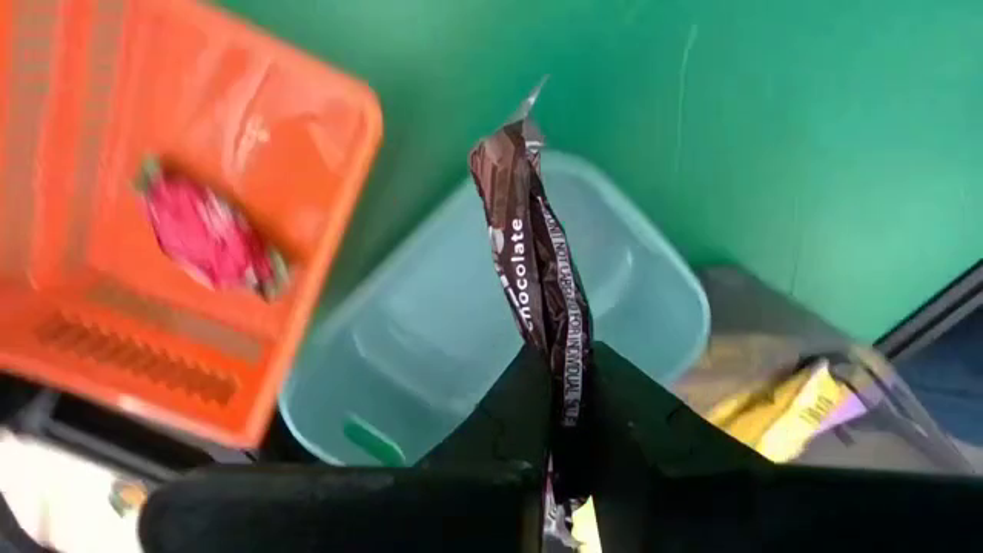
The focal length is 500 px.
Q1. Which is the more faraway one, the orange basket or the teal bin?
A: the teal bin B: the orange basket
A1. A

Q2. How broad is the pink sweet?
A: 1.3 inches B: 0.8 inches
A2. A

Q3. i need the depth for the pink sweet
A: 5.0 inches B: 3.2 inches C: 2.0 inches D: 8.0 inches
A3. D

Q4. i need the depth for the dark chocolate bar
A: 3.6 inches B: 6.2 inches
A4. A

